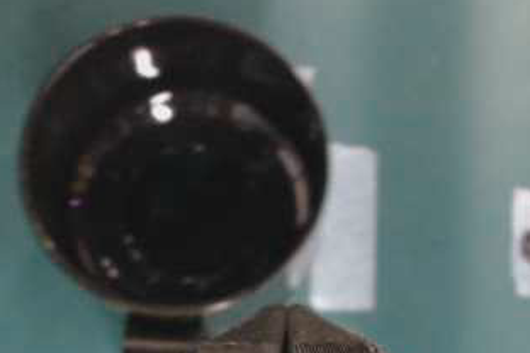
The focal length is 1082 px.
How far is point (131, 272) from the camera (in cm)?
29.0
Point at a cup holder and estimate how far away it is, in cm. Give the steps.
Position in the image: (173, 163)
Endpoints: (88, 46), (261, 284)
Apparent size = √((261 − 88)² + (284 − 46)²) = 294 px
Real size ≈ 7.7 cm
Depth = focal length × real size ÷ apparent size = 1082 × 7.7 ÷ 294 = 28.3 cm
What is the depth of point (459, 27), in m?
0.32
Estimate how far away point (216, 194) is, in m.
0.30
